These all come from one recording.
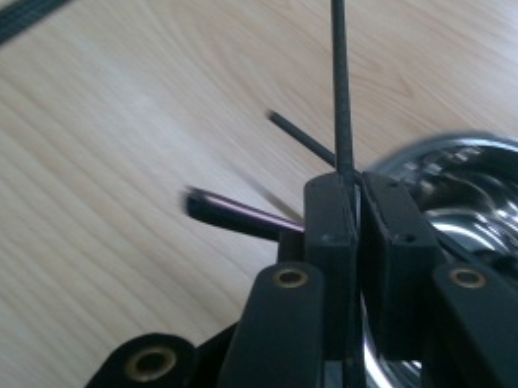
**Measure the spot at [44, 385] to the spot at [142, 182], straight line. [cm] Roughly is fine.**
10 cm

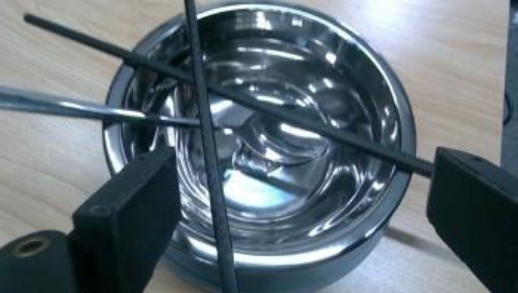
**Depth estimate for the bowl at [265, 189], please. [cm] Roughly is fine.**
17 cm

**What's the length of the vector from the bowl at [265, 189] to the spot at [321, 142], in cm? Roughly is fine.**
4 cm

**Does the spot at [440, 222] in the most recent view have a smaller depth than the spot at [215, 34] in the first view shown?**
Yes

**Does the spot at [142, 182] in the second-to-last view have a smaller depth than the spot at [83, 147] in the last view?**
No

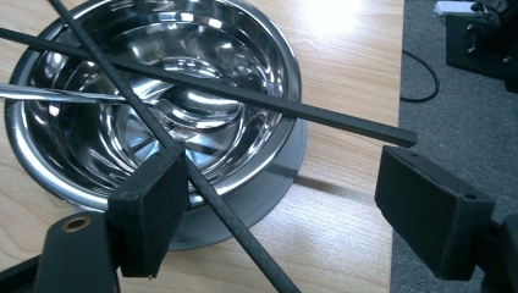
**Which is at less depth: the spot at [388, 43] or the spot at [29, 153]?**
The spot at [29, 153]

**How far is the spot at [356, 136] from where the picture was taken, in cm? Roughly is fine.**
18 cm

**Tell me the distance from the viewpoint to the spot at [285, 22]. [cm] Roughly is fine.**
22 cm

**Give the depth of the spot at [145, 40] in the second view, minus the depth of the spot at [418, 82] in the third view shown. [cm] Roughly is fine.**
-86 cm

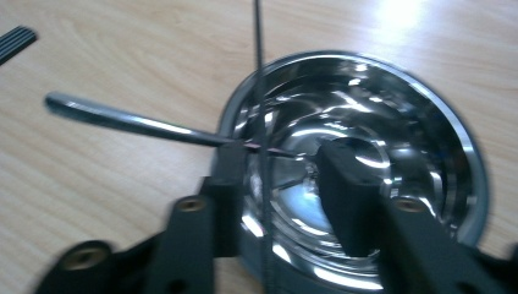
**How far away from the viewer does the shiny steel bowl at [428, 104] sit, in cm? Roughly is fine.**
15 cm

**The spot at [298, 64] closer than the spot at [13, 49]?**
Yes

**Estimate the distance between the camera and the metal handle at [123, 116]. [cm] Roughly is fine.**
10 cm

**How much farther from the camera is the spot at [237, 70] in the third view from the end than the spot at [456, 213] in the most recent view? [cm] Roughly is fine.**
6 cm

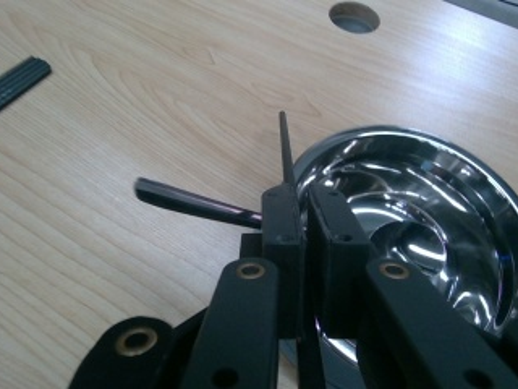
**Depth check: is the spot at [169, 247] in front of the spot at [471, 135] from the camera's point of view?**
Yes

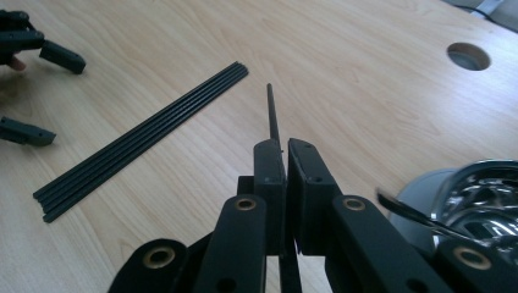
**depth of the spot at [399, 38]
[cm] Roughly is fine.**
34 cm

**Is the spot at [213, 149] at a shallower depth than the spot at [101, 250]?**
No

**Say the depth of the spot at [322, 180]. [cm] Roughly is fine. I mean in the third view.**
16 cm

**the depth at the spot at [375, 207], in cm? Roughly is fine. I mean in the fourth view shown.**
7 cm

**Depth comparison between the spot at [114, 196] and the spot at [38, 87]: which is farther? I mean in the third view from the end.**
The spot at [38, 87]

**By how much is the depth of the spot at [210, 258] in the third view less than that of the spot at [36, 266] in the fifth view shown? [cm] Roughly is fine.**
6 cm

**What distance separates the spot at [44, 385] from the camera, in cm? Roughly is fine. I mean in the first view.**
20 cm

